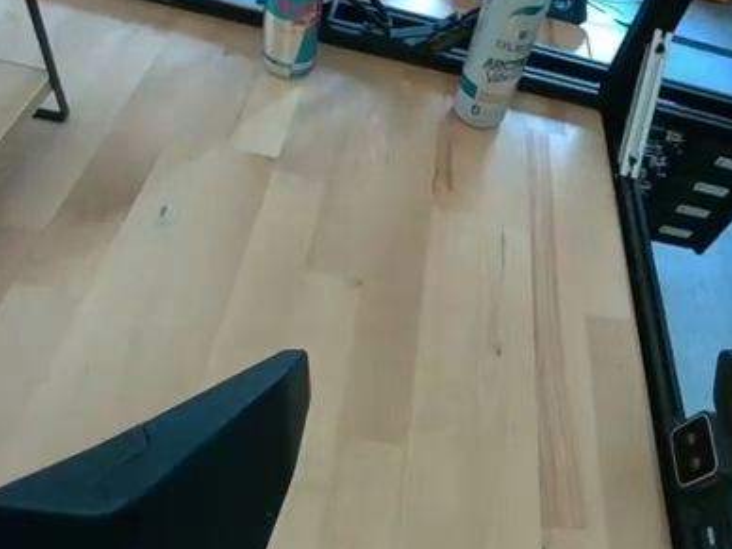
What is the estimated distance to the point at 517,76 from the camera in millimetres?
582

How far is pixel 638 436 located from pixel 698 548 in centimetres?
8.4

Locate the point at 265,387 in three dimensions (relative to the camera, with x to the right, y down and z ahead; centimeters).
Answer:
(-1.4, 1.6, 9.0)

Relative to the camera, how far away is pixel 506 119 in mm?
641

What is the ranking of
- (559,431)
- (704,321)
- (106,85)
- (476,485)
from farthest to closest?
1. (704,321)
2. (106,85)
3. (559,431)
4. (476,485)

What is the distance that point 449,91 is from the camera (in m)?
0.655

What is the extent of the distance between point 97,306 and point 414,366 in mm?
224

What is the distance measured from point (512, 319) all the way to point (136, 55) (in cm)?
43.4

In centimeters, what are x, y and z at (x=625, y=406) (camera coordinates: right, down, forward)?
(20.1, 10.3, 45.2)

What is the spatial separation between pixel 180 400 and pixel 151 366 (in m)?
0.031

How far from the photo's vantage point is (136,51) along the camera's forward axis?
2.023ft

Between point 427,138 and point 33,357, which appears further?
point 427,138

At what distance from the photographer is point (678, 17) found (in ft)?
1.906

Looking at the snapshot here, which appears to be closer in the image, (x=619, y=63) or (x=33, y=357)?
(x=33, y=357)

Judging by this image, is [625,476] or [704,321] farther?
[704,321]

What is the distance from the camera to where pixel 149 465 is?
6.9cm

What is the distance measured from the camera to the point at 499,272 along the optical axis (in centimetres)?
51.4

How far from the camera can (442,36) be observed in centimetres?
65.1

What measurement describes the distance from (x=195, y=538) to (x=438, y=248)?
458 millimetres

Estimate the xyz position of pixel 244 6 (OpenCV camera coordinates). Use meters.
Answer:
(-0.125, -0.280, 0.657)

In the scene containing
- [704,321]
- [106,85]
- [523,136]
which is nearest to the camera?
[106,85]

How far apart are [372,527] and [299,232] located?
0.237 m

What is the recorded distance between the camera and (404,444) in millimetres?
413
